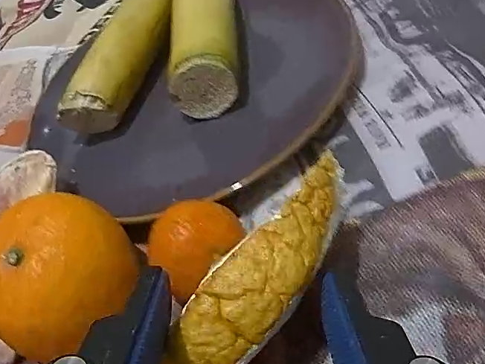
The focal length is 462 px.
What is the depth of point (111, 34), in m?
0.25
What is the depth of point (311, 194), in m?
0.14
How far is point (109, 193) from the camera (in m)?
0.22
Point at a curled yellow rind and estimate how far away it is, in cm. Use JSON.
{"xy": [264, 281], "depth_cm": 11.1}
